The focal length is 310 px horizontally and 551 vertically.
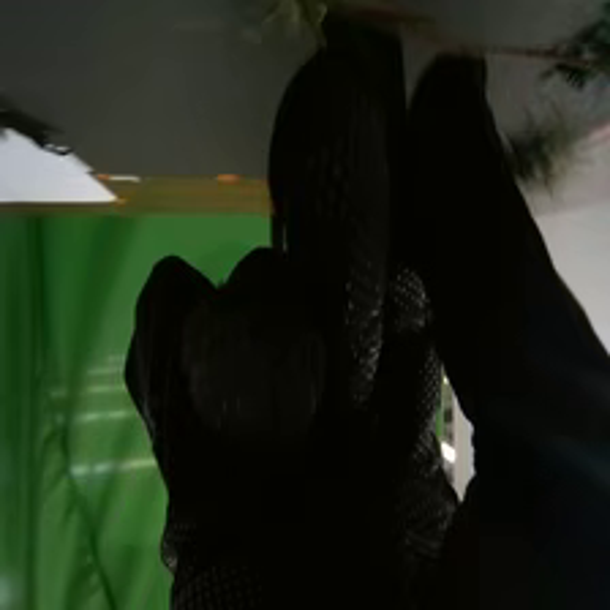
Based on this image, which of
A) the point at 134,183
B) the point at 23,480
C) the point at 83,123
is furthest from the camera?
the point at 23,480

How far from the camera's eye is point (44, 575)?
111.3 cm

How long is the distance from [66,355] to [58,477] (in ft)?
0.83

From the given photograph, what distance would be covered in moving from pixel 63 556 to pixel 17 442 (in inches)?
11.17

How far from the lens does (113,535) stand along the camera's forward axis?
3.843 ft

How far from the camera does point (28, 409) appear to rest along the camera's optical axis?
1089mm

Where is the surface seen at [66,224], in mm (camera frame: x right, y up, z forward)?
(-887, 162, 1121)

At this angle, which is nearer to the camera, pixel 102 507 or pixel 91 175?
pixel 91 175

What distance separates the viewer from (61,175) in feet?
0.89

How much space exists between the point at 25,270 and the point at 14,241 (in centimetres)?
6.7

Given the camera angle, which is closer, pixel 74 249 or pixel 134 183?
pixel 134 183

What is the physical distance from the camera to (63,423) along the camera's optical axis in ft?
3.68

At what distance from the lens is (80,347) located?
44.76 inches

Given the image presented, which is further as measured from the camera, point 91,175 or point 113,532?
point 113,532

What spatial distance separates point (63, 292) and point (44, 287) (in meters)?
0.06

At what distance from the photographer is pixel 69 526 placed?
1.13 meters

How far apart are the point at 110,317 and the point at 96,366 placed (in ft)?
0.37

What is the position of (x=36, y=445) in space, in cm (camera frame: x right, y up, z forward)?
(-97.4, -28.8, 109.5)

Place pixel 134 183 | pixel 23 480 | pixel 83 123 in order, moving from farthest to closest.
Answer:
pixel 23 480 → pixel 134 183 → pixel 83 123

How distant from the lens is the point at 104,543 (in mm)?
1165

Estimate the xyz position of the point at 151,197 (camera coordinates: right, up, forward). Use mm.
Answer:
(-171, 65, 333)

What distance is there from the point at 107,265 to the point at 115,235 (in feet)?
0.23

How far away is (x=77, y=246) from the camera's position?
3.711 feet
